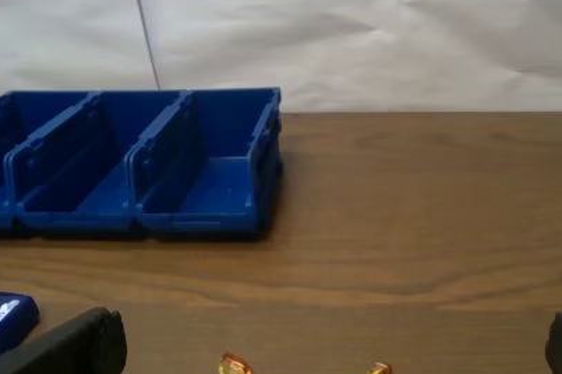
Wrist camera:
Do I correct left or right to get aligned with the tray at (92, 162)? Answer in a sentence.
Relative to the end effector, the tray at (92, 162) falls on the left.
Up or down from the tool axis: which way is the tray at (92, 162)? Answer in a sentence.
For pointing at the tray at (92, 162), the required vertical shift in the gripper's own frame is down.
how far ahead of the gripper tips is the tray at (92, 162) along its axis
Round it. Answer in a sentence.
The forward distance from the fingertips along the gripper's axis to the tray at (92, 162) is 33 centimeters.
